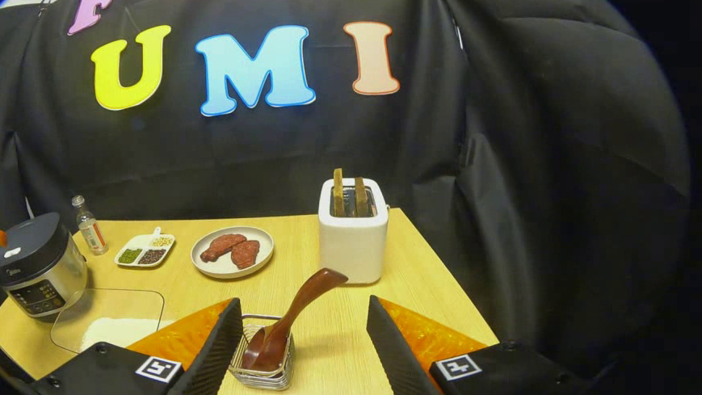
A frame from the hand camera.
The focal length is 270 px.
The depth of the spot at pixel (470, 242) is 32.9 inches.
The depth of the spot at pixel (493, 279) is 29.3 inches.
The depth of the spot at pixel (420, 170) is 35.4 inches.
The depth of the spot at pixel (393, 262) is 20.8 inches.
